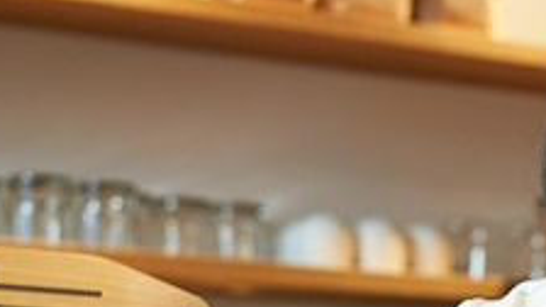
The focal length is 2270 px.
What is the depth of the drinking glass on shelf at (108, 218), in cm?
379.9
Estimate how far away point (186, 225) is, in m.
3.895
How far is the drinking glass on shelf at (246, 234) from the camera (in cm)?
396.5
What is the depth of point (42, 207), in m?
3.725
